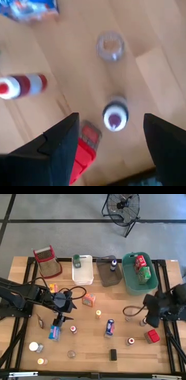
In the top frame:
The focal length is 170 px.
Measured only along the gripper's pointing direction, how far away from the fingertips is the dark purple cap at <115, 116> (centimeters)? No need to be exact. Estimated 8 cm.
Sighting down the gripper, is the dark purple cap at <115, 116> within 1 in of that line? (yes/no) no
